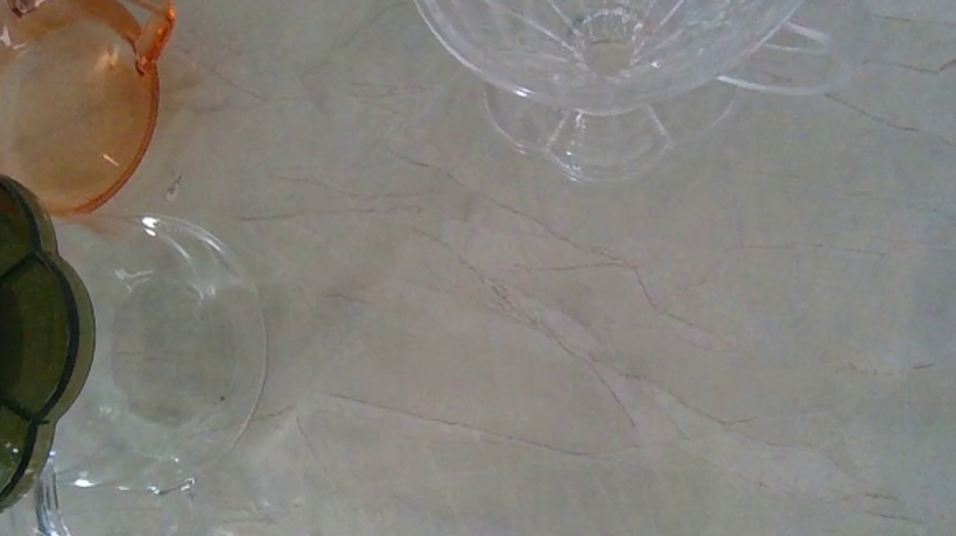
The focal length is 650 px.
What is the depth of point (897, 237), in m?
0.213
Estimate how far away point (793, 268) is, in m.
0.219
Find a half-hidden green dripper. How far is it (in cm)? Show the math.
Position in the image: (22, 313)
Opposite edges: (22, 188), (22, 494)
Apparent size = 494 - 188 = 306 px
True size ≈ 7.8 cm
Depth = focal length · true size / apparent size = 650 · 7.8 / 306 = 16.6 cm
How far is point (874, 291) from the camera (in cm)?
21.4
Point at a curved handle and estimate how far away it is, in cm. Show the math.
Position in the image: (815, 51)
Opposite edges: (781, 28), (840, 86)
Apparent size = √((840 - 781)² + (86 - 28)²) = 83 px
True size ≈ 2.9 cm
Depth = focal length · true size / apparent size = 650 · 2.9 / 83 = 22.7 cm
